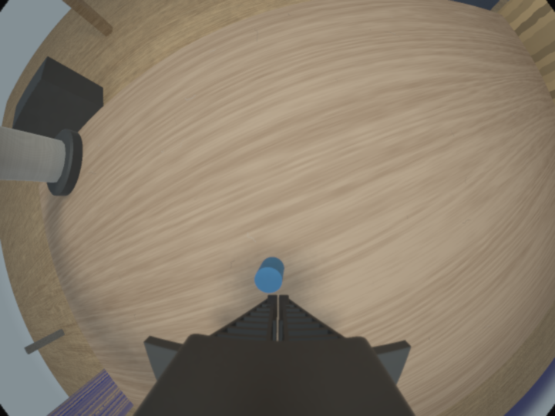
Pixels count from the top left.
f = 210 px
In gripper-forward terms, how far away is point (321,18) from the tips? A rough figure will do.
Answer: approximately 0.04 meters
How far apart sideways are the gripper tips and point (479,100), and in what direction? A rough figure will do.
Answer: right by 0.23 meters
How far ahead along the tool axis is the cap @ (270,275) from the TCP? A rough figure will do.
Answer: approximately 0.01 meters
How should the jaws travel relative to themselves to get to point (341,250)? A rough figure will do.
Answer: right by 0.05 meters; up by 0.03 meters; forward by 0.04 meters
how much further forward from the jaw tips to point (479,100)
A rough figure will do.
Answer: approximately 0.02 meters
Point (321,18) - right of the hand or not?
Answer: yes
wrist cam says up or down from the gripper axis for the cap @ (270,275)?
Answer: up
